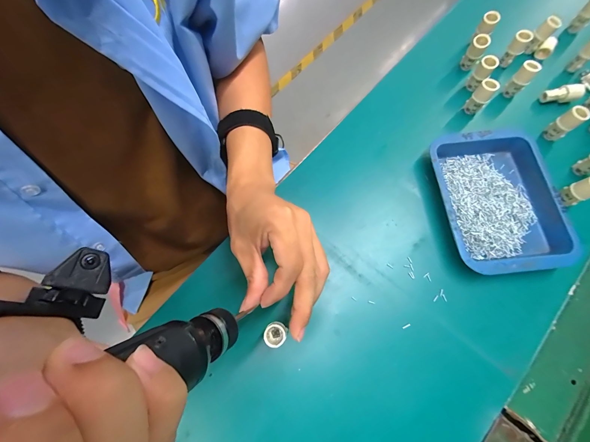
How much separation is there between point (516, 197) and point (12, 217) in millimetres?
482

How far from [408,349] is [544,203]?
216 mm

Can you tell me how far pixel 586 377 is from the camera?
0.253m

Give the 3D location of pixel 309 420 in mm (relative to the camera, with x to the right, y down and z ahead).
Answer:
(14, 193, 260)

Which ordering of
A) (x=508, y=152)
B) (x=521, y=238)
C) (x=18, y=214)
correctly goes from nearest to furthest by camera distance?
(x=18, y=214) < (x=521, y=238) < (x=508, y=152)

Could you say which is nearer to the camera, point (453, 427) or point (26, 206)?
point (26, 206)

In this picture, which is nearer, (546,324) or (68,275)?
(68,275)

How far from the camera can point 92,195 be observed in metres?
0.253

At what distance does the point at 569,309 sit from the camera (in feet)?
0.890

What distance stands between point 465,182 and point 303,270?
0.734 feet

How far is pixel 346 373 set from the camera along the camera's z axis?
0.886 feet

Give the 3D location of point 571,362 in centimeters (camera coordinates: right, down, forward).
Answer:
(26.2, 13.5, 25.5)

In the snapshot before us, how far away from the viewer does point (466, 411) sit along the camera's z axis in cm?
24.7

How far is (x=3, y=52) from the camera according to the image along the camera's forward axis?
15.2cm

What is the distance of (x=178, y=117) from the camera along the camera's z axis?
0.251m

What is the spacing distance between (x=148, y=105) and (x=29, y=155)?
0.091 metres

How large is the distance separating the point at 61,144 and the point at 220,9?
16.3cm

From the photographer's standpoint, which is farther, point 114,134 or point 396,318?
point 396,318

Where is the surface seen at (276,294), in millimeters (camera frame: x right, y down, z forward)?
(-14, 56, 205)

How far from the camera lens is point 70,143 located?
207 millimetres

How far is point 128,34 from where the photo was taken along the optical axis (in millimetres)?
177

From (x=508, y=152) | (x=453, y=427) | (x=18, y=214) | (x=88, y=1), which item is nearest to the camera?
(x=88, y=1)

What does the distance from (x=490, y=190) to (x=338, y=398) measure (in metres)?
0.276
